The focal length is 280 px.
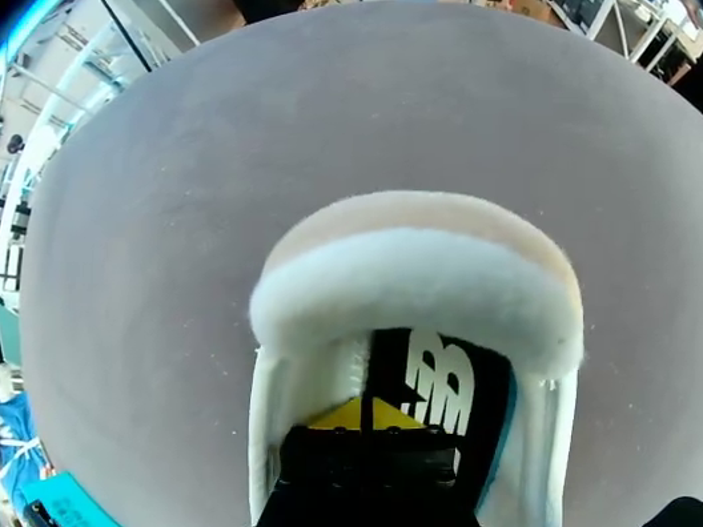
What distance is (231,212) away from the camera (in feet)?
0.55

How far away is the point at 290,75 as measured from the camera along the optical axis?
0.18 m

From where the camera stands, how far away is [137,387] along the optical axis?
0.544 feet

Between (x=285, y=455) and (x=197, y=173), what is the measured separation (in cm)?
19.5

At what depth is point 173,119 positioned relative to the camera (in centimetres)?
20.5

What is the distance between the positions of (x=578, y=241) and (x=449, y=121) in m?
0.11

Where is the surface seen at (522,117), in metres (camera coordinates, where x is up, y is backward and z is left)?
(0.101, -0.145, -0.111)

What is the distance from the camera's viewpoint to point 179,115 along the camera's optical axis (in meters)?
0.20

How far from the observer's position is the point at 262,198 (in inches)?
6.52

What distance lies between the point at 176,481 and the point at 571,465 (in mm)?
297

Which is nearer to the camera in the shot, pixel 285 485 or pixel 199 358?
pixel 285 485

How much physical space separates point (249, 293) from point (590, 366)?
8.14 inches

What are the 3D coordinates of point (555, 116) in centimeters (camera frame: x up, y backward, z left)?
(11.0, -14.0, -14.1)

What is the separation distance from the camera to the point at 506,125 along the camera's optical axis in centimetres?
14.6

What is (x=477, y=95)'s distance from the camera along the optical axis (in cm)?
15.3

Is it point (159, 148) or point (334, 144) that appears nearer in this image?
point (334, 144)

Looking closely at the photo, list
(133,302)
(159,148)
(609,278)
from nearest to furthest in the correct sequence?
1. (609,278)
2. (133,302)
3. (159,148)

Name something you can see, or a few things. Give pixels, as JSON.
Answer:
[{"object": "padded white collar", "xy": [417, 286]}, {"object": "black insole", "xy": [441, 406]}]
